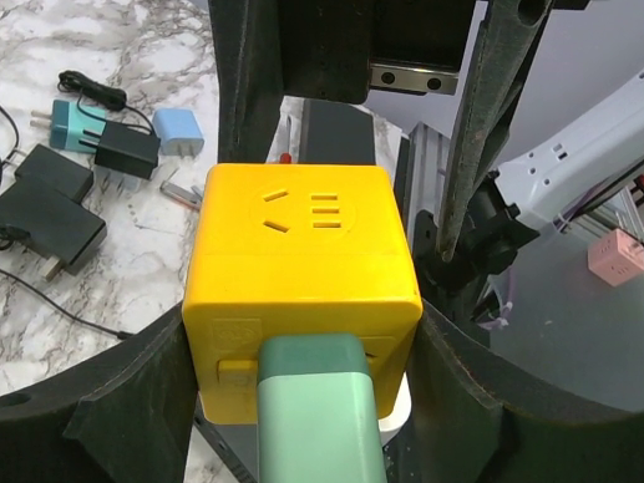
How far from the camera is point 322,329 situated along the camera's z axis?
0.395 feet

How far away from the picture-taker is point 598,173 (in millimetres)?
434

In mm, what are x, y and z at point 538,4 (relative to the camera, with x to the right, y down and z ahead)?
(64, -70, 142)

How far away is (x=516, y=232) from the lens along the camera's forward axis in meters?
0.48

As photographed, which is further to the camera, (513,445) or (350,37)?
(350,37)

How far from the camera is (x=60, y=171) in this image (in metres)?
0.41

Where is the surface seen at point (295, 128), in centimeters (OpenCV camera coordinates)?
(-3.4, -14.8, 64.3)

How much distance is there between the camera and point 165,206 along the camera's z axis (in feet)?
1.55

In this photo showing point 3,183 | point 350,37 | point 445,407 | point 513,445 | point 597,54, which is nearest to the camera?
point 513,445

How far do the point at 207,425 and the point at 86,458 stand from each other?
30.1 centimetres

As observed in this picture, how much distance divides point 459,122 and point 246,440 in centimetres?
28.8

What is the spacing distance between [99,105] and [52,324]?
248 mm

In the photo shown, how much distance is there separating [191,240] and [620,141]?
391 millimetres

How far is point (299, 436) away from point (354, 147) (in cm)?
56.7

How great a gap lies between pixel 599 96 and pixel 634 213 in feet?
1.49

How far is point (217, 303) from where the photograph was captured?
11.4cm

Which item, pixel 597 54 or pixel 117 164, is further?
pixel 597 54

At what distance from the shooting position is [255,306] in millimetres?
115

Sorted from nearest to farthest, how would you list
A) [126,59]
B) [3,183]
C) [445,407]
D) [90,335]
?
1. [445,407]
2. [90,335]
3. [3,183]
4. [126,59]

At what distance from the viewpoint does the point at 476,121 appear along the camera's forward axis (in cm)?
15.1

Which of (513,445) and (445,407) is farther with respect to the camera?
(445,407)

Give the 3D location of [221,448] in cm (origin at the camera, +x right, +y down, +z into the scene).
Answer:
(-7.4, 15.1, 35.4)

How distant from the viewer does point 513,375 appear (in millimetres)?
87
